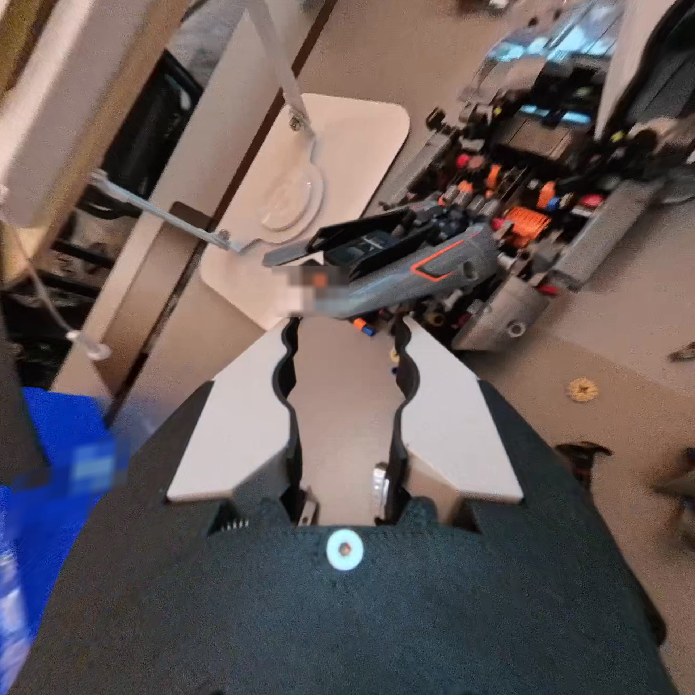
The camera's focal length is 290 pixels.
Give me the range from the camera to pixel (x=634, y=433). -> 15.1 centimetres.
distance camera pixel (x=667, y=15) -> 11.1 centimetres.
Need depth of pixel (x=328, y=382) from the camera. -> 23.7 centimetres.
